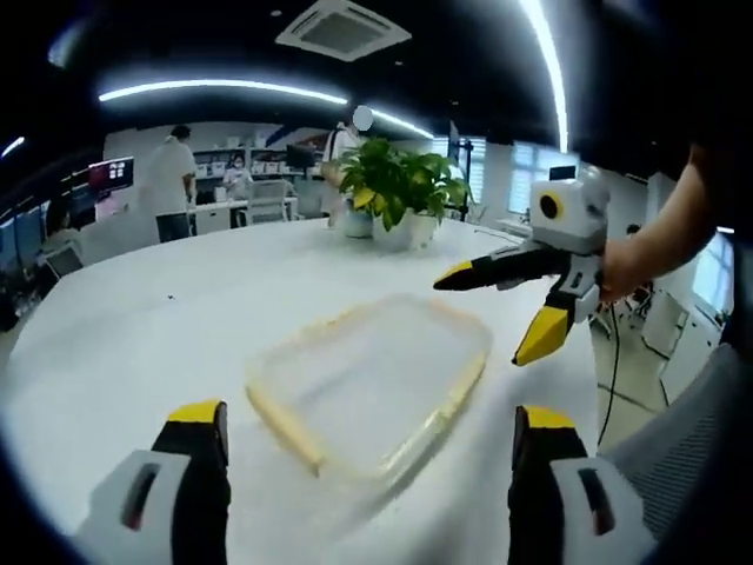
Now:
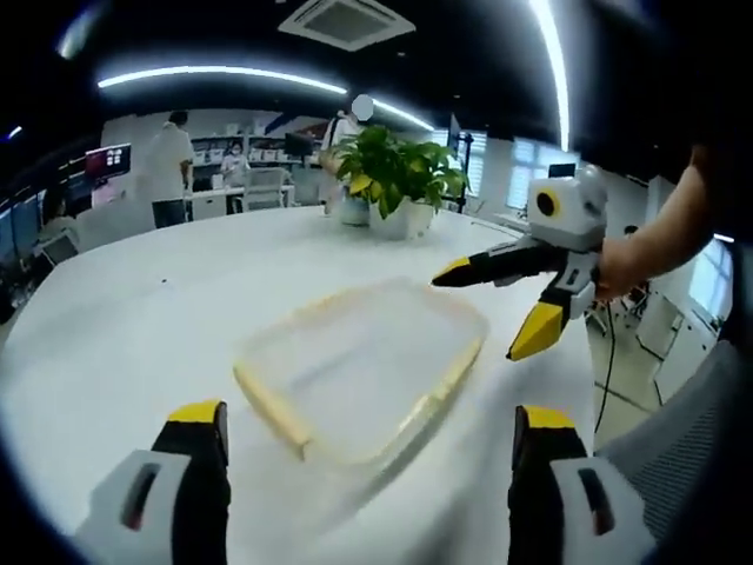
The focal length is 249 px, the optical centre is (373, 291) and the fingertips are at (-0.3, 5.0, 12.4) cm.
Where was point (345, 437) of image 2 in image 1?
[355, 452]
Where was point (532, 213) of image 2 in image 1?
[535, 217]
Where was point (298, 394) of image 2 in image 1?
[305, 409]
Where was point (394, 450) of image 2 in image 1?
[403, 465]
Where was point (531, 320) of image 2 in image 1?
[536, 325]
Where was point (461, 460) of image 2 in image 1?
[466, 469]
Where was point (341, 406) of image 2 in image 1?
[350, 421]
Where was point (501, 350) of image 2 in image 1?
[507, 356]
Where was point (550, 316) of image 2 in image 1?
[555, 320]
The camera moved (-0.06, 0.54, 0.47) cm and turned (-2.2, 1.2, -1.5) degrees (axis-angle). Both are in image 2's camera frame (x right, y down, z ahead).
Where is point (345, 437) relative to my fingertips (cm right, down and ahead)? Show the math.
Same point in image 1: (355, 452)
Lens distortion: too large to triangulate
Estimated depth ≈ 15.5 cm
Right of the camera ≈ -2.0 cm
Down from the camera ≈ 10.4 cm
Offset = (right, down, depth) - fingertips = (-2.0, 10.4, 15.5) - (-0.3, 5.0, 12.4) = (-1.7, 5.4, 3.1) cm
If I closed now, would that point be between the fingertips? no
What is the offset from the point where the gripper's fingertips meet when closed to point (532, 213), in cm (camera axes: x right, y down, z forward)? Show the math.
Same point in image 1: (535, 217)
Lens distortion: too large to triangulate
Estimated depth ≈ 20.6 cm
Right of the camera ≈ 16.2 cm
Down from the camera ≈ -7.9 cm
Offset = (right, down, depth) - fingertips = (16.2, -7.9, 20.6) - (-0.3, 5.0, 12.4) = (16.5, -12.9, 8.2) cm
If I closed now, would that point be between the fingertips? no
